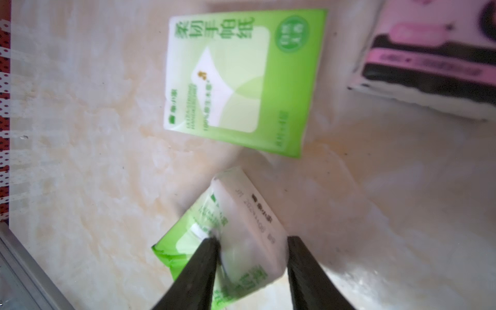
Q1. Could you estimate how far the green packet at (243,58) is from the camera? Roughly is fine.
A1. 72 millimeters.

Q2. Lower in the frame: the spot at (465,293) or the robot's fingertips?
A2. The spot at (465,293).

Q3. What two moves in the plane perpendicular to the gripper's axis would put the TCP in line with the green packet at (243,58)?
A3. 3 millimeters to the left and 88 millimeters up.

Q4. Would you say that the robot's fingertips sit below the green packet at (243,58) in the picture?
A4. Yes.

